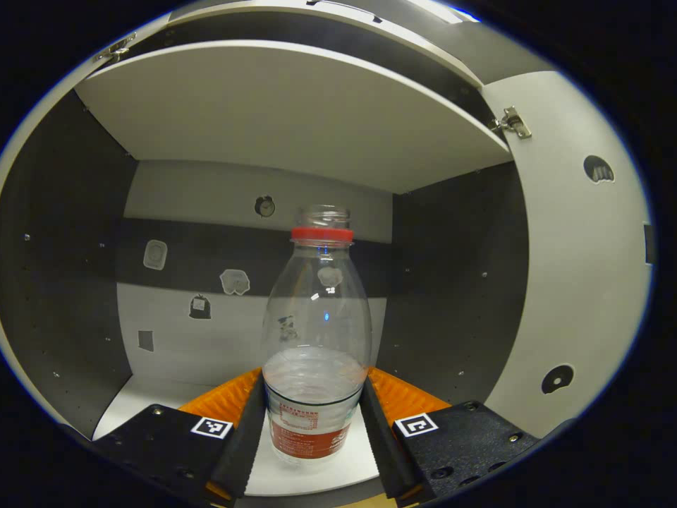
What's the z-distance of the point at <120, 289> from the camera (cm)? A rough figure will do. Roughly 22 cm.
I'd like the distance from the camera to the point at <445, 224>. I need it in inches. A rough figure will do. About 13 in.
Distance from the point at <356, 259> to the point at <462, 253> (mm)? Looks like 180 mm.
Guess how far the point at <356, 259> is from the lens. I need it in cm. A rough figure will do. It's roughly 39 cm from the lens.
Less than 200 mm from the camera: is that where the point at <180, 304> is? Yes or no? no
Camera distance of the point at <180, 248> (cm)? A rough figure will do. Roughly 27 cm from the viewpoint.
